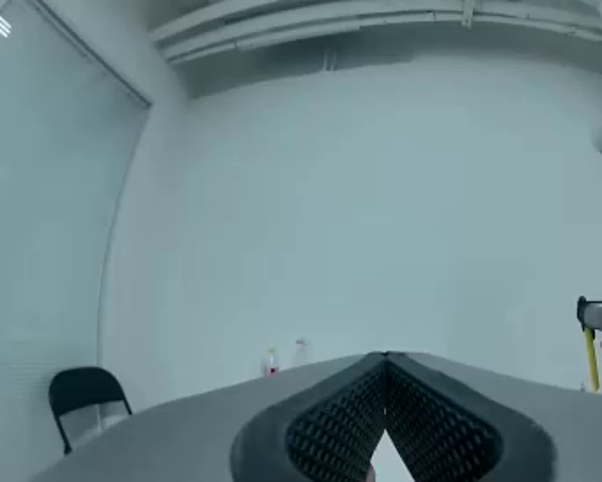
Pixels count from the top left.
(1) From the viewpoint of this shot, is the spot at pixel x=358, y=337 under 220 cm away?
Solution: yes
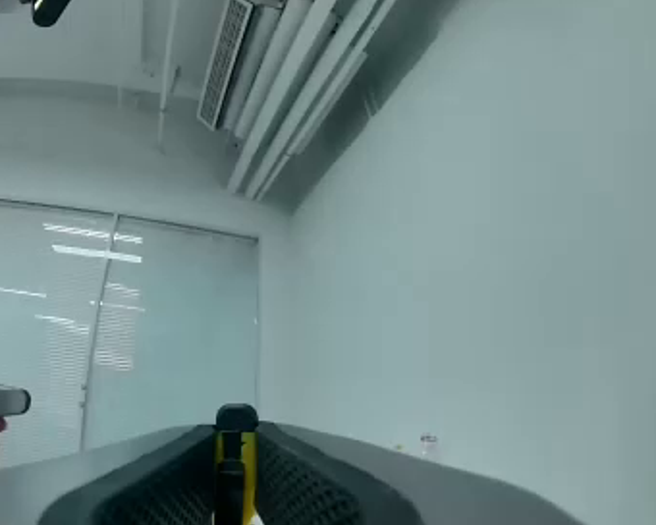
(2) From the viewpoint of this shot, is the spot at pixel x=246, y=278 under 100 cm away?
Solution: no
